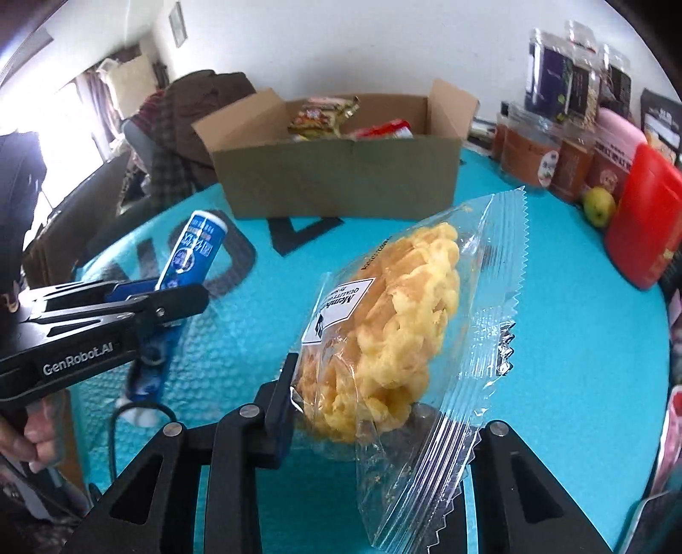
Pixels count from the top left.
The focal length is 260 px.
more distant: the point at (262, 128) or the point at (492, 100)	The point at (492, 100).
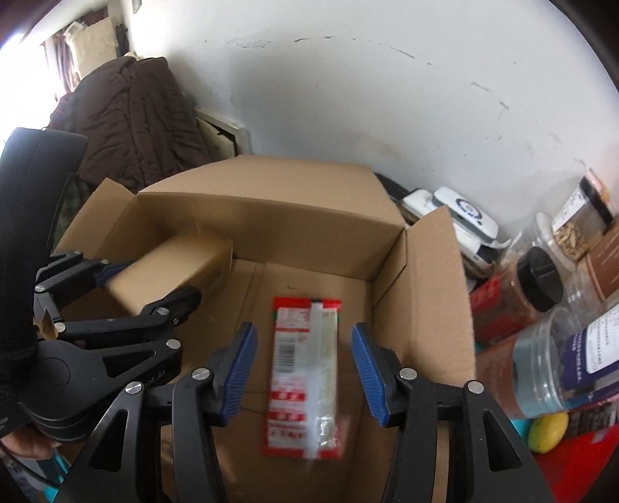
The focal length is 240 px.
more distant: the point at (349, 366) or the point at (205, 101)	The point at (205, 101).
